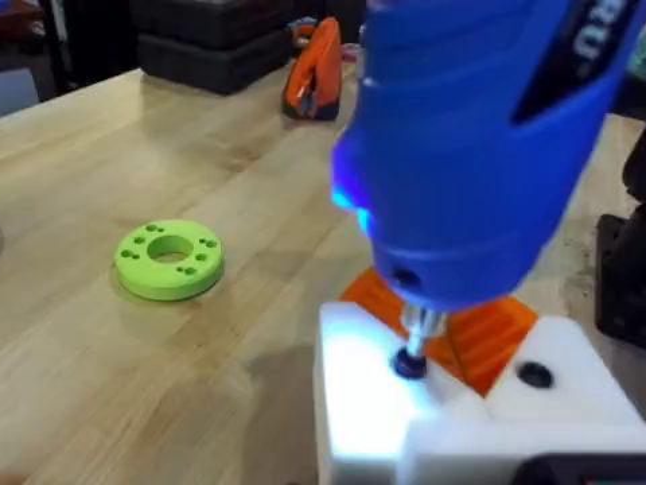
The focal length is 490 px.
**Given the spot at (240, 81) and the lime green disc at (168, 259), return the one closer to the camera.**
the lime green disc at (168, 259)

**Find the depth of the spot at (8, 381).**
31.0 cm

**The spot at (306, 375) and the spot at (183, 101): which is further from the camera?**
the spot at (183, 101)

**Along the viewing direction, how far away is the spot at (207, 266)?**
39.4 cm

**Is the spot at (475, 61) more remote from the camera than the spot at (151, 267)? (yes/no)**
no

